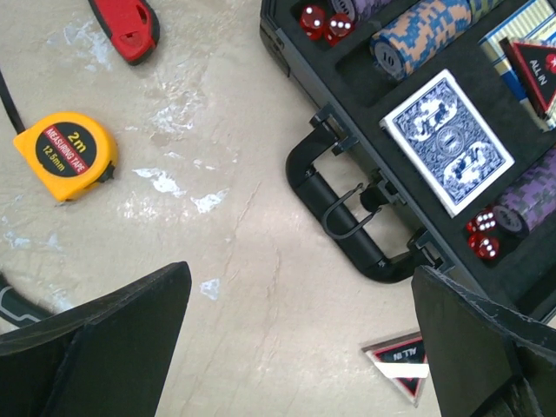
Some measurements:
width (the blue-backed card deck)	3.5 inches.
the yellow tape measure @ (67,148) distance from the blue-backed card deck @ (435,125)	10.6 inches.
depth reading for the yellow tape measure @ (67,148)	10.6 inches.
